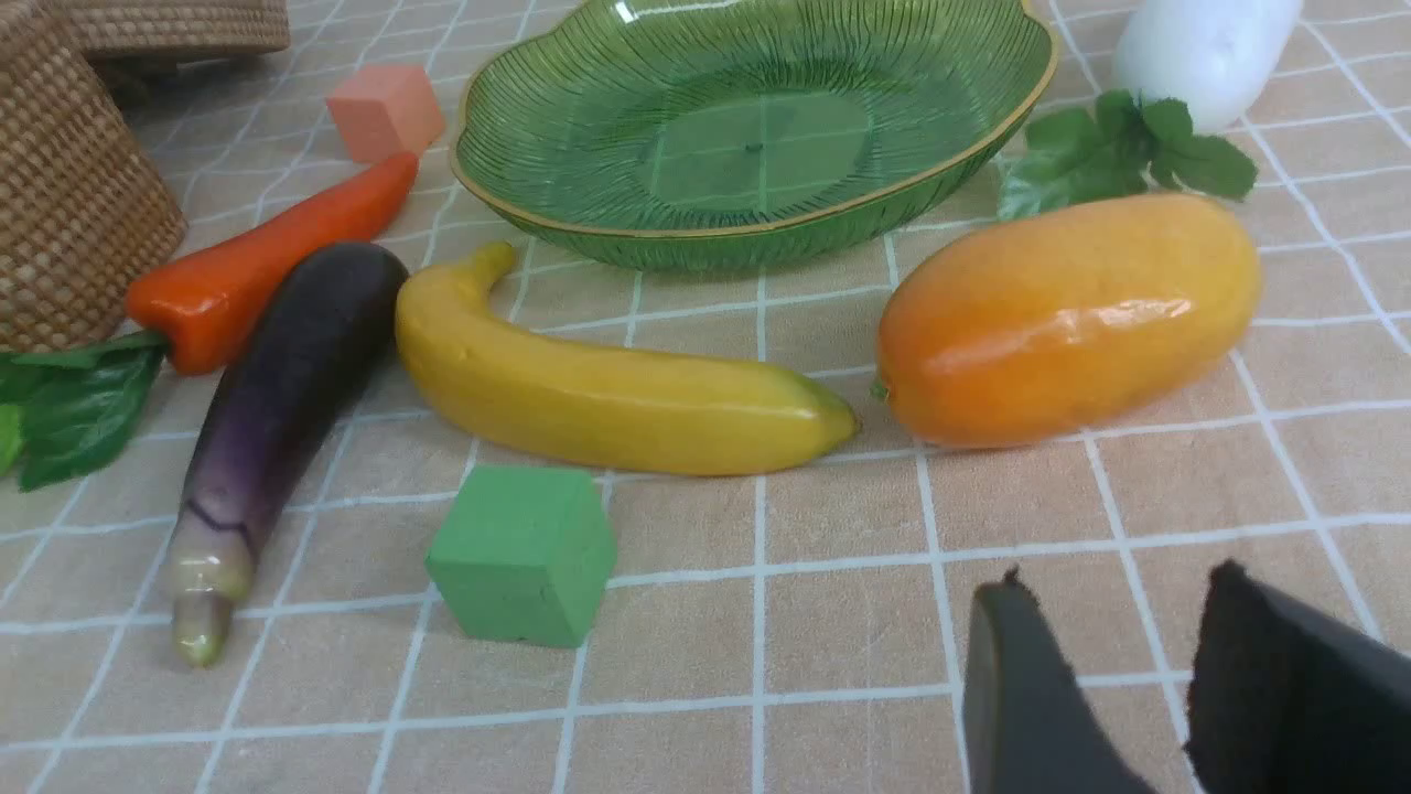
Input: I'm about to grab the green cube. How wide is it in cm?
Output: Looks like 5.1 centimetres.
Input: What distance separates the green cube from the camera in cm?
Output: It's about 25.0 centimetres away.
